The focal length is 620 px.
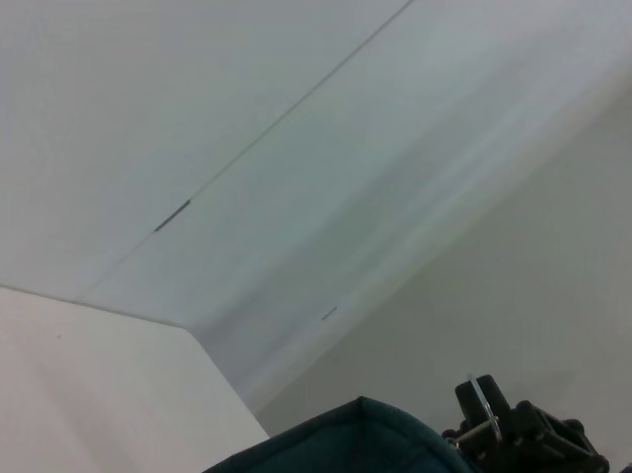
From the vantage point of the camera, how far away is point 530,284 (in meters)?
1.505

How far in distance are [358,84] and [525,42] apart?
0.328 m

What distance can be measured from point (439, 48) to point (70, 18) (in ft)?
1.363

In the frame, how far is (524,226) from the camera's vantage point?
1.524 metres

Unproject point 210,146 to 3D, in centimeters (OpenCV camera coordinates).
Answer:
(-8.7, -7.5, 51.0)

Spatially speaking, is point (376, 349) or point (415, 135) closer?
point (415, 135)

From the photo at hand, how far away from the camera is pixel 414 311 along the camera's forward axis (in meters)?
1.516

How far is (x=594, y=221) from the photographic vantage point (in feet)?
4.951

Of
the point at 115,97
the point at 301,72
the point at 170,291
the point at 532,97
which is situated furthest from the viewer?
the point at 532,97

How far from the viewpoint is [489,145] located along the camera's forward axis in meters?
1.052

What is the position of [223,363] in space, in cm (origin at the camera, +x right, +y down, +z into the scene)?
(-14.9, 20.6, 100.1)

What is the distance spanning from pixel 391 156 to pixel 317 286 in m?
0.303

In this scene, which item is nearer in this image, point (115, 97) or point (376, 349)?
point (115, 97)

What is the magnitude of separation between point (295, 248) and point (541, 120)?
2.005 ft

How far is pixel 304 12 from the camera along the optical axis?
1.519 ft

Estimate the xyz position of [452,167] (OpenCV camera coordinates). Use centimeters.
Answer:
(22.1, -11.2, 100.5)

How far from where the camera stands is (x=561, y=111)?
4.010ft

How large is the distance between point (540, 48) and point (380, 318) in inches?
32.26

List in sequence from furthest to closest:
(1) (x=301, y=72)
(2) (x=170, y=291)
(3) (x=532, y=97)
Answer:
1. (3) (x=532, y=97)
2. (2) (x=170, y=291)
3. (1) (x=301, y=72)

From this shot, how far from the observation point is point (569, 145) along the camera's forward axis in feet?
5.049

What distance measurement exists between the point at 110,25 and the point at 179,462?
0.366 meters

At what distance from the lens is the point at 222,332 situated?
2.907 feet

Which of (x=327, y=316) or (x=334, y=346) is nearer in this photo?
(x=327, y=316)
